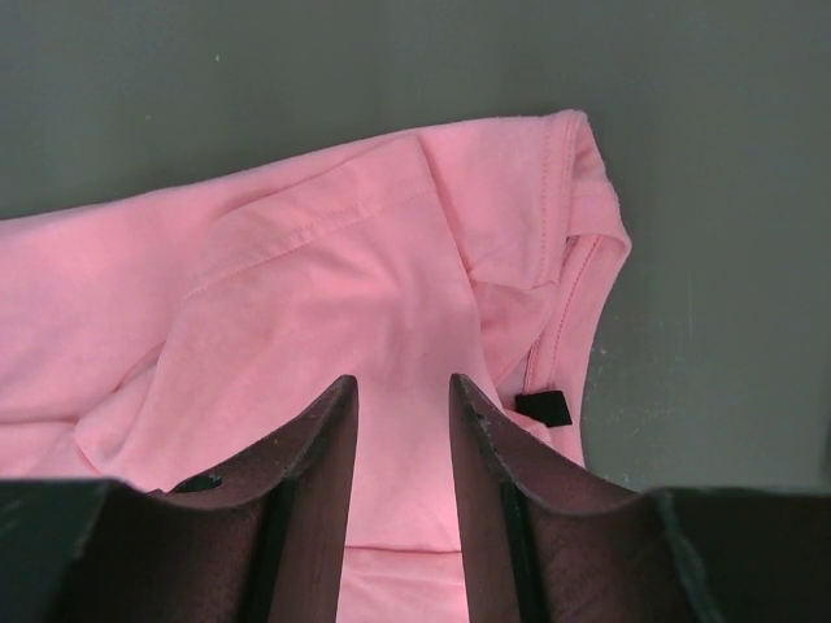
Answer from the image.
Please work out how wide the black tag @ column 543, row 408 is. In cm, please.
1.3

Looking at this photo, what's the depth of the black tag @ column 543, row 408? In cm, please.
19.7

